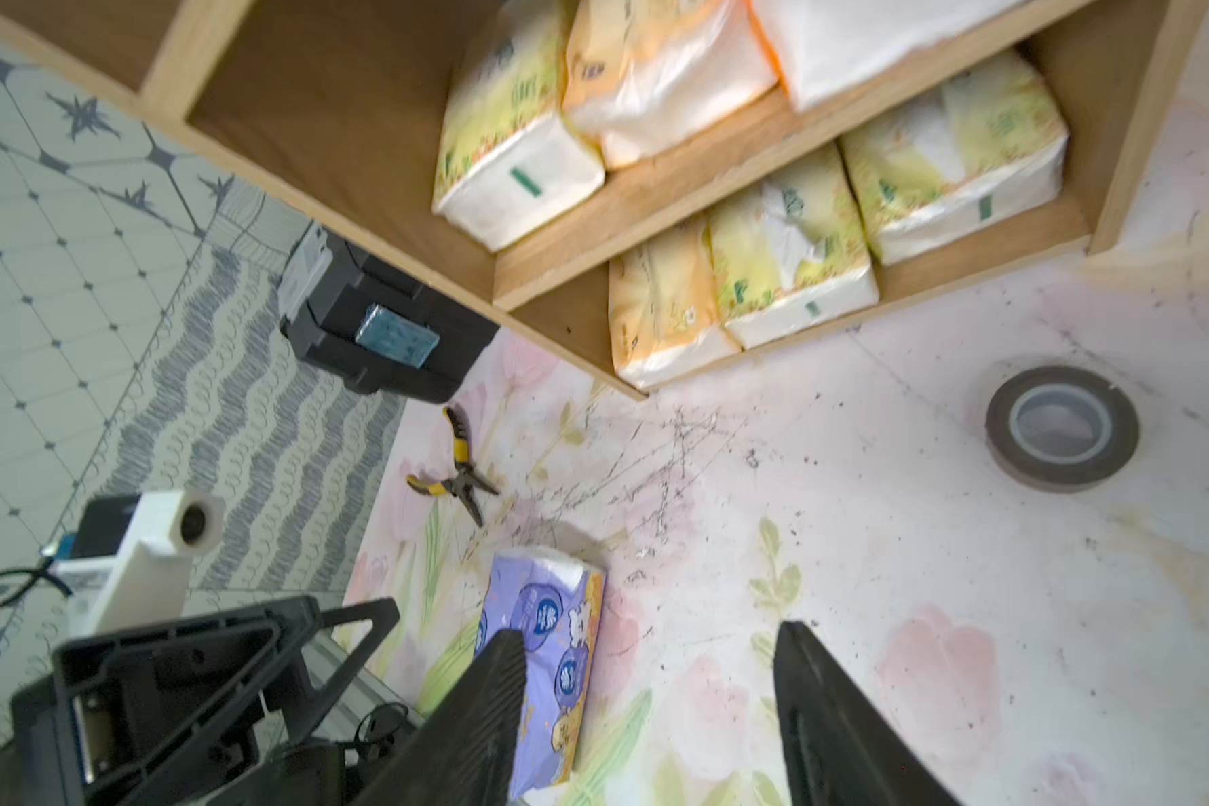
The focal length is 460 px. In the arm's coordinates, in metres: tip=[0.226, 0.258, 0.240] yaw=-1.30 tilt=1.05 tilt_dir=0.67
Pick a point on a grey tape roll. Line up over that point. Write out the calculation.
Grey tape roll: pixel (1060, 417)
Going straight down, the gripper lands at: (866, 642)
Gap right in the image: about 0.113 m
Gap up in the image: about 0.094 m
Image right, in the arm's axes = (cos(yaw), sin(yaw)) = (cos(-1.30), sin(-1.30)) = (0.267, -0.964)
Image up, in the arm's axes = (-sin(yaw), cos(yaw)) = (0.964, 0.267)
Move = gap right * image right + gap up * image up = 0.113 * (0.267, -0.964) + 0.094 * (0.964, 0.267) = (0.121, -0.084) m
Goal = tip + move = (0.226, 0.258) + (0.121, -0.084) = (0.347, 0.174) m
Length of the move = sqrt(0.121^2 + (-0.084)^2) = 0.147 m
Lined up before the move (within 0.02 m)? 0.147 >= 0.02, so no
